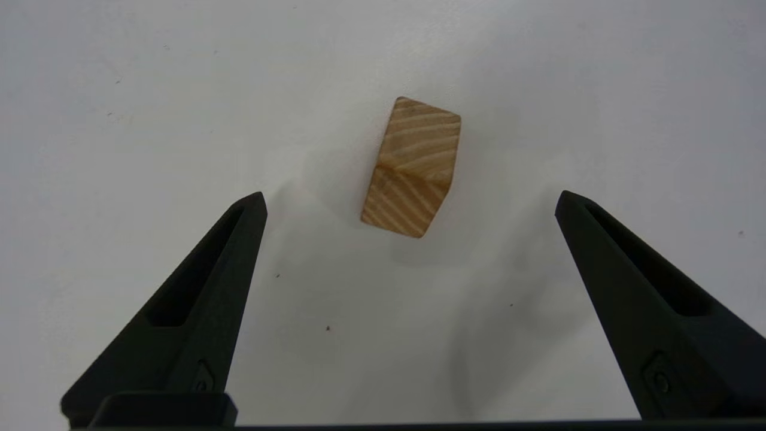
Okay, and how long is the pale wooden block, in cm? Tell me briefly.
The estimate for the length of the pale wooden block is 4.7 cm.
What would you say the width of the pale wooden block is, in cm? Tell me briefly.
The true width of the pale wooden block is 2.4 cm.
